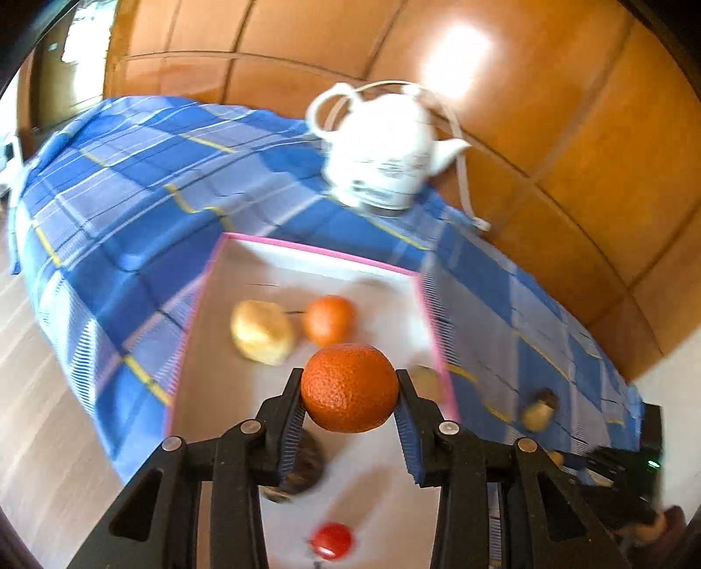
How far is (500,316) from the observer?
340 millimetres

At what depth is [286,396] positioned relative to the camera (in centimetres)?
9.3

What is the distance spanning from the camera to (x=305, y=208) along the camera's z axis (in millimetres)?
319

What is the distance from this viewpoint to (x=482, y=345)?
286 mm

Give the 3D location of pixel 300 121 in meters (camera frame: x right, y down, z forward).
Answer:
(-0.109, -0.422, 0.505)

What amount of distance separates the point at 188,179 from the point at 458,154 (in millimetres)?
375

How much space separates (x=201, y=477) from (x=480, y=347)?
0.296 m

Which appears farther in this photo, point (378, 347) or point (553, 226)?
point (553, 226)

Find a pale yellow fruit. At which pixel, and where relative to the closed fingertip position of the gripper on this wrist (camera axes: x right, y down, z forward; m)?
[261, 331], offset (-0.056, -0.018, 0.036)

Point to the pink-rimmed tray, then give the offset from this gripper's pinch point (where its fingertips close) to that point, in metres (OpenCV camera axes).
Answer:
(316, 251), offset (-0.029, -0.082, 0.105)

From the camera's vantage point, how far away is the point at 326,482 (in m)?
0.147

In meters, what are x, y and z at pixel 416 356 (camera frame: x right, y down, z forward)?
(0.061, 0.046, 0.233)

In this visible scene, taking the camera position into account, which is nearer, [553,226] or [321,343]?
[321,343]

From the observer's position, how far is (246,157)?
1.070 ft

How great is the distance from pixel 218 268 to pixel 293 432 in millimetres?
163

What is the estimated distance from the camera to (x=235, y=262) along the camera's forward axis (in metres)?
0.221

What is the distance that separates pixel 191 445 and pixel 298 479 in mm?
78

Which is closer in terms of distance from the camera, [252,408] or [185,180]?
[252,408]

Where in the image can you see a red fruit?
[331, 541]

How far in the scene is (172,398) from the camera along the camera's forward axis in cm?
11.9
